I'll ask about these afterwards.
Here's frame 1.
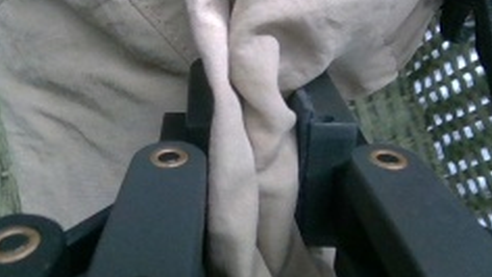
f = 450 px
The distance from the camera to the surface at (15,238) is 6.1 centimetres.
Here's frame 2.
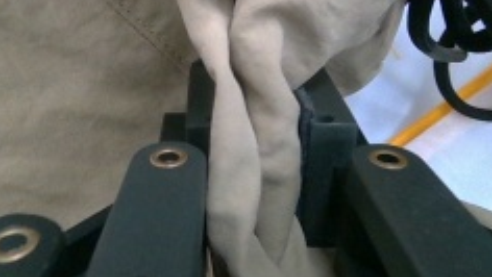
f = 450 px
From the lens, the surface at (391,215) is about 6.6 centimetres away.
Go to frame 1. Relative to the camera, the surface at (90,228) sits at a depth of 7.5 centimetres.
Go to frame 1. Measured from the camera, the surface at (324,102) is 9.1 centimetres away.
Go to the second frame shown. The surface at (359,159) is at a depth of 7.9 centimetres.
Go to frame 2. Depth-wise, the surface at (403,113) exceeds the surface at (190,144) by 11.9 centimetres.
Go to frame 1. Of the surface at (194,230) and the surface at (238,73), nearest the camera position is the surface at (194,230).
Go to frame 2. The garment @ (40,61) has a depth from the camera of 14.0 centimetres.
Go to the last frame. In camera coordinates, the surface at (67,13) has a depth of 13.5 centimetres.
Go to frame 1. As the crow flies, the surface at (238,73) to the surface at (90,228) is 3.9 centimetres.
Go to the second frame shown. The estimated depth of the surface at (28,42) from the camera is 13.8 centimetres.
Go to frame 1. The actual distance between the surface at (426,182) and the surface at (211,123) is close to 3.8 centimetres.
